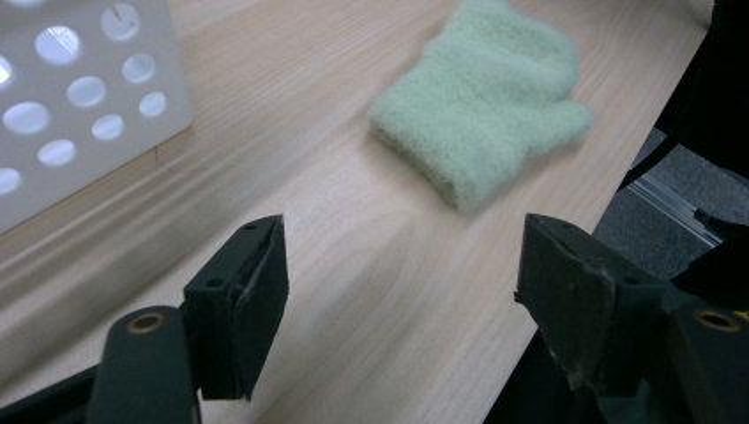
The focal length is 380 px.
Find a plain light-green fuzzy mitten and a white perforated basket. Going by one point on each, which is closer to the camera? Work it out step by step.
Plain light-green fuzzy mitten: pixel (484, 98), depth ≈ 16.6 cm
White perforated basket: pixel (52, 106), depth ≈ 9.8 cm
Compare the depths: 9.8 < 16.6
Answer: white perforated basket
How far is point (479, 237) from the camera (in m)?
0.15
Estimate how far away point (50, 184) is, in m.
0.12
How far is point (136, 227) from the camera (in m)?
0.12
